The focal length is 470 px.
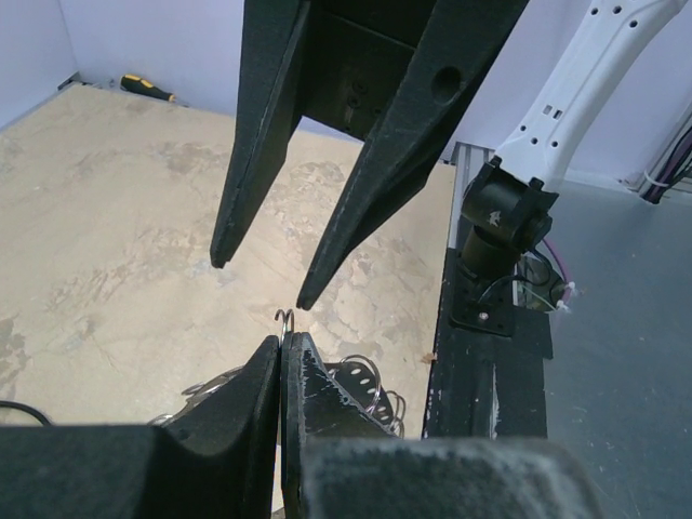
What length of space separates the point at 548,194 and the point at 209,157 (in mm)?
484

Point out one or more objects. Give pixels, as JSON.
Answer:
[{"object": "thin silvery wire keyring", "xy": [284, 317]}]

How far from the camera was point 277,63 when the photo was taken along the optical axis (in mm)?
132

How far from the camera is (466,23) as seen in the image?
121 millimetres

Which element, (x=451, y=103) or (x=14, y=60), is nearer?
(x=451, y=103)

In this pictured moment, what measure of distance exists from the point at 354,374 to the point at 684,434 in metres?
0.32

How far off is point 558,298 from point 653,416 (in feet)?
0.50

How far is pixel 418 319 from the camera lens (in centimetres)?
53.4

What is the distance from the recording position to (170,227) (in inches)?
23.13

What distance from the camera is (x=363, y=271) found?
0.57 m

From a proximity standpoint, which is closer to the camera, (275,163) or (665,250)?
(275,163)

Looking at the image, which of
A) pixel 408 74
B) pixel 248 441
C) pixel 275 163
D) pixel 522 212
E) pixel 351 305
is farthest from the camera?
pixel 351 305

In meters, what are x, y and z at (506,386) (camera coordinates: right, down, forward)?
(0.161, 0.128, 0.478)

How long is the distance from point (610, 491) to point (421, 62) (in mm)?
438

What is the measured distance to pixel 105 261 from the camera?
0.53 metres

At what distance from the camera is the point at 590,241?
66.3cm

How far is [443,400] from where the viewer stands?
0.46m

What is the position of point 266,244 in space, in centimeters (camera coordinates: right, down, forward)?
(-10.2, -1.9, 58.5)
